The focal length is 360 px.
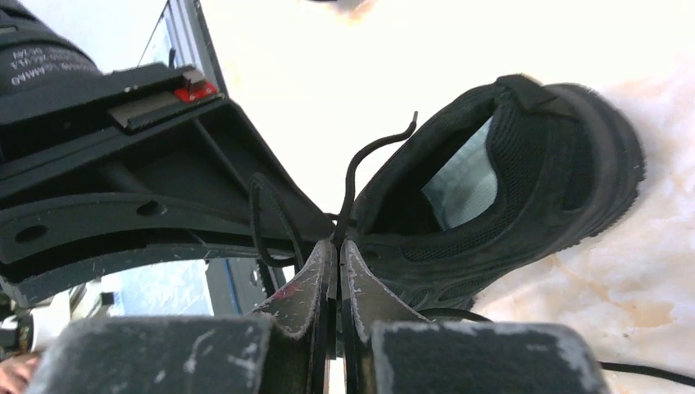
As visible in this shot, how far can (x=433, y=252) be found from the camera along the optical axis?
175 mm

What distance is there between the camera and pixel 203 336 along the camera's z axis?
1.26 inches

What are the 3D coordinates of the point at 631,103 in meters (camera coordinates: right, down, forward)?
(0.162, -0.055, 0.200)

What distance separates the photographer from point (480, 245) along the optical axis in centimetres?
16.5

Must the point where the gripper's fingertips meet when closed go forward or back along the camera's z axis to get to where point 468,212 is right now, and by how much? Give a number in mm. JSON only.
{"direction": "forward", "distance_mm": 64}

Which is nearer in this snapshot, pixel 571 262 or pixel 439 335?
pixel 439 335

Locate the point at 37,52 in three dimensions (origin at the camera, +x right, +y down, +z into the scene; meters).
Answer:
(-0.117, -0.056, 0.133)

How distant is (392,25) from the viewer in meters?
0.316

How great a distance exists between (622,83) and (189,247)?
0.250m

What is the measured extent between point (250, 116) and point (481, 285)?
14.40 inches

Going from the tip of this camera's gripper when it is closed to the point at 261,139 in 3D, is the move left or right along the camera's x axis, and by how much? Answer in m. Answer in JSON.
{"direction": "left", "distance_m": 0.037}

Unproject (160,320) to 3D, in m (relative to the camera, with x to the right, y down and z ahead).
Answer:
(-0.018, 0.011, 0.033)

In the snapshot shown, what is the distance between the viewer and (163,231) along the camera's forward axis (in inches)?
5.82

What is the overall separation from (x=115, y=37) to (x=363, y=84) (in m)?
0.622

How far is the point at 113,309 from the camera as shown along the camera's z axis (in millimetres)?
760

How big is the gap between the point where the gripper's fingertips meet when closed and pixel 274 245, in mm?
33

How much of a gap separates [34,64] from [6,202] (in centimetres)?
6.1

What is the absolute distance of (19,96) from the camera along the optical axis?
0.111 m

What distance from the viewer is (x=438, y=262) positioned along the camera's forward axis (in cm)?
17.7

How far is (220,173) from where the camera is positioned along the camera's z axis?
155 millimetres

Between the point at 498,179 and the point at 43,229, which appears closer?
the point at 43,229

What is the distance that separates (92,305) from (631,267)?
3.178 feet

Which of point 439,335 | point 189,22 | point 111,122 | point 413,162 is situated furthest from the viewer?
point 189,22

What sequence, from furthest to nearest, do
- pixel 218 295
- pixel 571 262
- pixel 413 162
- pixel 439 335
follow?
pixel 218 295 > pixel 571 262 > pixel 413 162 > pixel 439 335

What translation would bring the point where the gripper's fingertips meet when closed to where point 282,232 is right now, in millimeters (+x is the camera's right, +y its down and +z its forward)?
(-25, -6, 9)

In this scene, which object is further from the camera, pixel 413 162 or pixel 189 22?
pixel 189 22

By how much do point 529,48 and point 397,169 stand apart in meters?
0.135
